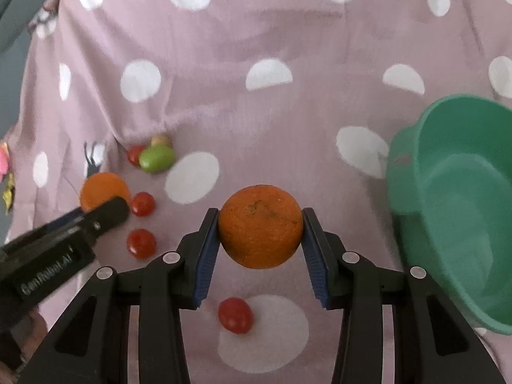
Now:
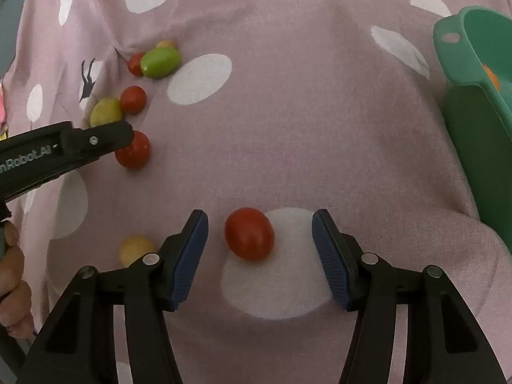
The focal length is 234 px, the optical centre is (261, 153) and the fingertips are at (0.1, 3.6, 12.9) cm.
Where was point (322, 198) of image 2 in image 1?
[290, 288]
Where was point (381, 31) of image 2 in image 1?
[347, 134]
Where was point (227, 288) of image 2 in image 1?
[221, 352]
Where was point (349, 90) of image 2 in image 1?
[316, 195]
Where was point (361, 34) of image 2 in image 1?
[328, 143]
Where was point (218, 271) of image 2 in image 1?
[215, 339]
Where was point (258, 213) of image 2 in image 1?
[241, 301]
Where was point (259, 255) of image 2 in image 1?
[243, 329]
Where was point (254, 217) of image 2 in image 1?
[239, 304]
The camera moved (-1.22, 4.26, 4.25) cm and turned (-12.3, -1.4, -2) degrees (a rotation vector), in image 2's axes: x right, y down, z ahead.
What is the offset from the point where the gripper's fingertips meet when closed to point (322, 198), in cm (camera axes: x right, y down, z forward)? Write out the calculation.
Same point in image 1: (290, 288)
Lens distortion: large, but it mostly cancels out here
Corrected for the turn = (290, 288) rotated by (12.3, 1.4, 2) degrees = (289, 229)
Parallax in x = 289 - 322 = -33 px
Pixels from centre = 289 - 261 = 28 px
Depth = (focal length * move right - pixels from centre * move ahead) / parallax = (234 * (-1.22) - 28 * 4.25) / (-33) = (-285.48 - 119) / (-33) = -404.48 / (-33) = 12.3 cm
Right of the camera ~ 3.3 cm
Down from the camera ~ 2.5 cm
Offset = (right, down, depth) - fingertips = (3.3, 2.5, 12.3) - (0.1, 3.6, 12.9) = (3.2, -1.1, -0.6) cm
Is that point where the fingertips would close? maybe
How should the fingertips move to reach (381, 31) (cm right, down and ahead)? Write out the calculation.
Same point in image 1: (347, 134)
Lens distortion: too large to triangulate
Depth by eye ~ 15.4 cm
Right of the camera ~ 9.8 cm
Down from the camera ~ -10.0 cm
Offset = (right, down, depth) - fingertips = (9.8, -10.0, 15.4) - (0.1, 3.6, 12.9) = (9.7, -13.6, 2.5) cm
Is that point where the fingertips would close? no
